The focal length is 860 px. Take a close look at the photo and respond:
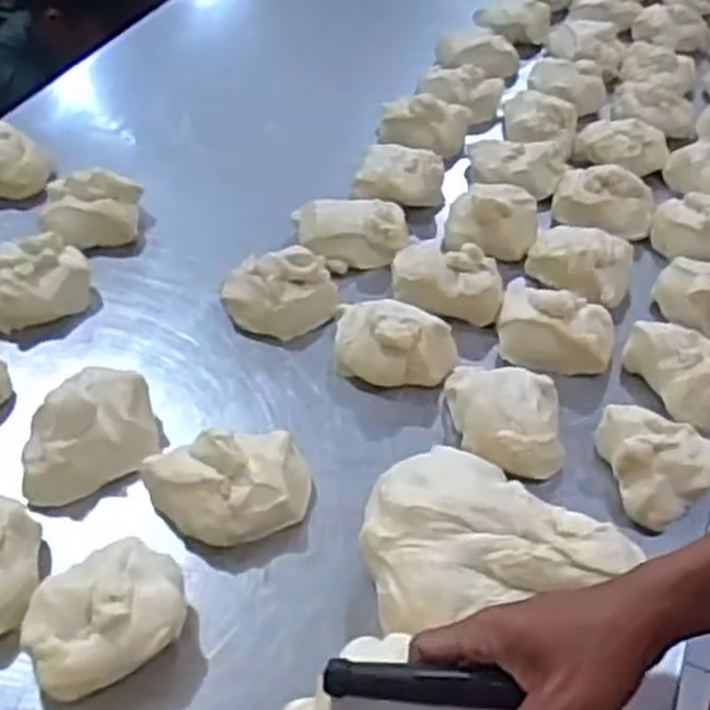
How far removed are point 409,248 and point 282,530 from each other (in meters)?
0.32

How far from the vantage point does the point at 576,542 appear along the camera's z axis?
2.047 ft

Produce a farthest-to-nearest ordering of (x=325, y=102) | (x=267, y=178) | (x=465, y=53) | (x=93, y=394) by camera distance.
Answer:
(x=267, y=178), (x=325, y=102), (x=465, y=53), (x=93, y=394)

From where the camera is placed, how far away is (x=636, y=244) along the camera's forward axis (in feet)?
3.01

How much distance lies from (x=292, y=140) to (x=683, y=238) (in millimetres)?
951

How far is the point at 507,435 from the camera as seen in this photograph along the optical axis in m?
0.70

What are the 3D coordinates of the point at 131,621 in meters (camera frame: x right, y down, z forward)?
(-0.146, 0.174, 0.582)

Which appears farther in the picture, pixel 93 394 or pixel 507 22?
pixel 507 22

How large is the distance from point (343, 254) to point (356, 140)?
0.86 metres

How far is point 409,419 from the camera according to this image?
754mm

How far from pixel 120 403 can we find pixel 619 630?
42.9 centimetres

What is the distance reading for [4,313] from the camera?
2.688ft

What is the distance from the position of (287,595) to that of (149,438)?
179 millimetres

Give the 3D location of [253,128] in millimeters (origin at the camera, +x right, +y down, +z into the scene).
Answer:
(-194, -431, 1638)

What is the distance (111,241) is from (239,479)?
36.6cm

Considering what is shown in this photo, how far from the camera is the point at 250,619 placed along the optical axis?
2.052ft

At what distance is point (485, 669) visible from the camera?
468 mm

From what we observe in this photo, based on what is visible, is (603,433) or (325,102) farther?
(325,102)

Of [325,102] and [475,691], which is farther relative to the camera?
[325,102]

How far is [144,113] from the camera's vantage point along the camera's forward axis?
153.3cm

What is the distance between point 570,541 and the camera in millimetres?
625

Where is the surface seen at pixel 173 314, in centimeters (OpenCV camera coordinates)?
(-17.6, -4.0, 84.9)

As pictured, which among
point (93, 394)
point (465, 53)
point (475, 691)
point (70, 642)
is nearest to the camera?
point (475, 691)
